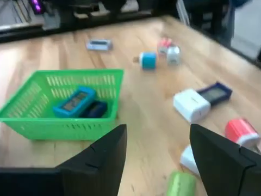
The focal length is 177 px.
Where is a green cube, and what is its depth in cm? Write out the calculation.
Location: (181, 184)
Edge pixels: (168, 183), (195, 183)
Span in pixels = 195 - 168 = 27 px
Real span: about 2.7 cm
Depth = focal length * real span / span in pixels = 177 * 2.7 / 27 = 17.7 cm
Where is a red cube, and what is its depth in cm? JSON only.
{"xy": [241, 130], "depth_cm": 21.8}
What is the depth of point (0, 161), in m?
0.230
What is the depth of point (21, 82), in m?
0.366
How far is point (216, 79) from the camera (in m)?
0.349
